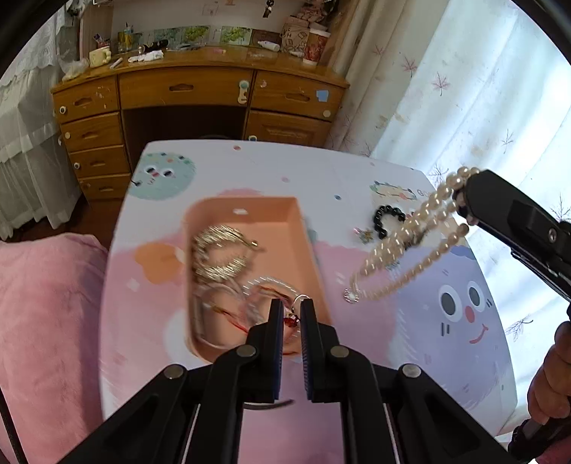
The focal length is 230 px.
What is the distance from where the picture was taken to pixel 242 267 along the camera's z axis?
0.244 metres

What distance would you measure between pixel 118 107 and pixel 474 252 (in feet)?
3.894

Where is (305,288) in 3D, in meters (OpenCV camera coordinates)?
(0.022, 0.063, 0.253)

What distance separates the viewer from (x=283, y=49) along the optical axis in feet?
2.919

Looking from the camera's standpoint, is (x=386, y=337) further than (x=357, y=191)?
No

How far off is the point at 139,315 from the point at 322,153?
42.3cm

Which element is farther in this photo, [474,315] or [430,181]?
[430,181]

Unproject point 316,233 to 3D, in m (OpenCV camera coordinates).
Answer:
(0.043, 0.002, 0.320)

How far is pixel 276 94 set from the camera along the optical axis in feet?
2.396

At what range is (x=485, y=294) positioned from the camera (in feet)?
1.113

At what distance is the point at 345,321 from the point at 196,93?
2.673 feet

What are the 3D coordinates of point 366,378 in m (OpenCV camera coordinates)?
(0.025, 0.045, 0.058)

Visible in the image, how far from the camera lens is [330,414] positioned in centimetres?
18.0

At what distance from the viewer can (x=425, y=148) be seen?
538mm

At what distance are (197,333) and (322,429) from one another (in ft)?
0.518

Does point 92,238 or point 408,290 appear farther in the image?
point 92,238

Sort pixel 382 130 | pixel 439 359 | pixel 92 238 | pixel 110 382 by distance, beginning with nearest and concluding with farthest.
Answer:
1. pixel 110 382
2. pixel 439 359
3. pixel 92 238
4. pixel 382 130

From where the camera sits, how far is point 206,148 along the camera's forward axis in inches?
15.01

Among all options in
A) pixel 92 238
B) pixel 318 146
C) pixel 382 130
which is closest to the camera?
pixel 92 238

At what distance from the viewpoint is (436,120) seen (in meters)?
0.478

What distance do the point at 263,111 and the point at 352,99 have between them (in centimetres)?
33.3

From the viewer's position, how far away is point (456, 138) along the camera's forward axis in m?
0.428

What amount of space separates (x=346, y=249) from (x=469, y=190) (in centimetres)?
25.6
